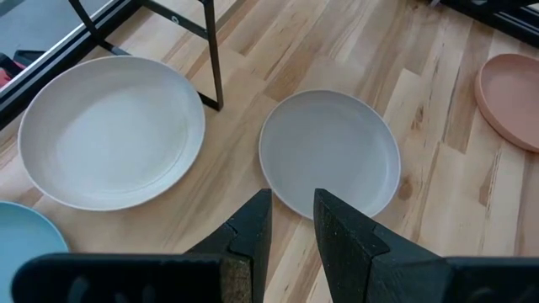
The gripper tips — how far from the pale blue plate at (30, 236)?
A) 21 cm
B) 47 cm
C) 31 cm
-> C)
the white plate at (111, 131) less than 10 cm from the end effector fingertips
A) Yes
B) No
-> B)
